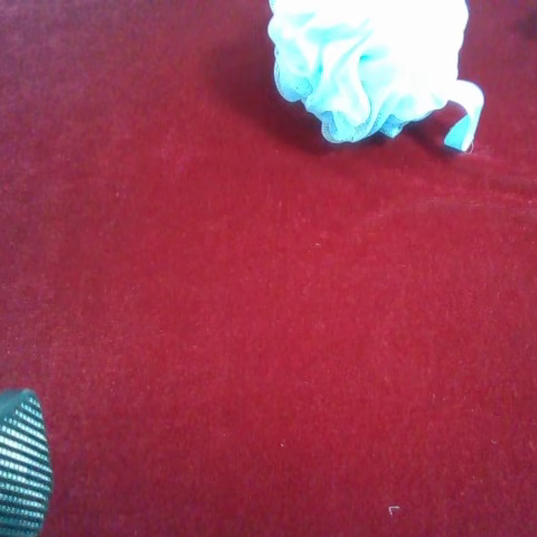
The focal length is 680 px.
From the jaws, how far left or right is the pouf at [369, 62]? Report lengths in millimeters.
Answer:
right by 42
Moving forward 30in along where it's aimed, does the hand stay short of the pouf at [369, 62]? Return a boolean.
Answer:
false
